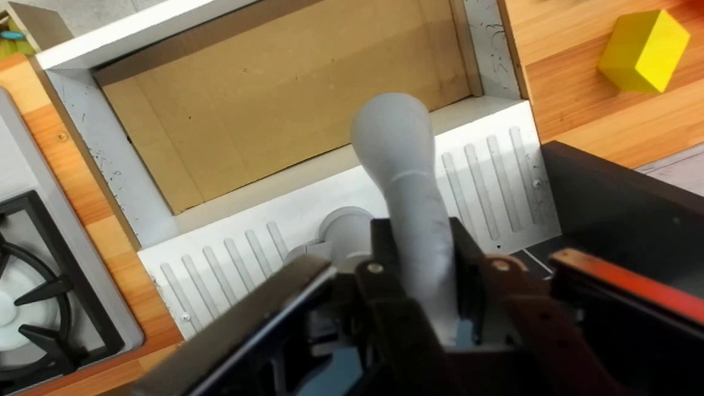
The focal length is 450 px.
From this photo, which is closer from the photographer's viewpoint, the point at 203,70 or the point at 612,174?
the point at 612,174

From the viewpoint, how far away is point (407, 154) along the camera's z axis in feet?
0.563

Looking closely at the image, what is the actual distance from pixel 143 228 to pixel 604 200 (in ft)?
1.142

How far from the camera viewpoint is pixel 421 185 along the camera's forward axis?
160mm

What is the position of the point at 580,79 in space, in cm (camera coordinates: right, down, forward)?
(17.0, -8.8, 33.7)

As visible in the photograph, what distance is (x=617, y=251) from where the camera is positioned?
300mm

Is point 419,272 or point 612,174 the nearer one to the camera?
point 419,272

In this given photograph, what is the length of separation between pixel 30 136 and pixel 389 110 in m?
0.274

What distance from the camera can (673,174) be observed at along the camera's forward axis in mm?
335

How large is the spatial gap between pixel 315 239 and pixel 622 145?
253 mm

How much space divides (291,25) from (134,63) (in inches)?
5.61

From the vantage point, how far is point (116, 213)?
1.125 ft

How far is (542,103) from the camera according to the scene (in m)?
0.341

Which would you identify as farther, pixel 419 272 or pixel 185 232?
pixel 185 232

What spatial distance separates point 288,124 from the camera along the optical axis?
0.424 metres

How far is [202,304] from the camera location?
0.364m

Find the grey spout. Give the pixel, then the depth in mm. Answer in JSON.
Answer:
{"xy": [411, 203], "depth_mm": 154}

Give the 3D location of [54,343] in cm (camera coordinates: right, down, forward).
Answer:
(-22.0, 10.8, 32.7)
